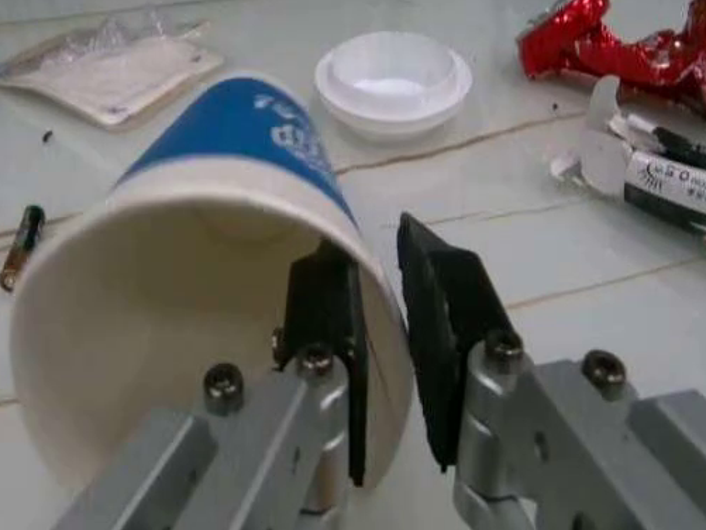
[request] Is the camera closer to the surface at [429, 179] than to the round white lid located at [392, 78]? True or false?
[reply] true
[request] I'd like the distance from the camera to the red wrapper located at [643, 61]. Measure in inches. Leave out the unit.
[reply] 9.6
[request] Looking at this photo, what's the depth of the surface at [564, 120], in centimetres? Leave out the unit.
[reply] 25.2
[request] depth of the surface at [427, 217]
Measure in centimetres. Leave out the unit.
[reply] 20.6
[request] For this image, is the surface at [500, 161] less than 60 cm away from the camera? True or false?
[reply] true
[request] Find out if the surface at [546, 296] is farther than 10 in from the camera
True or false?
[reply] false
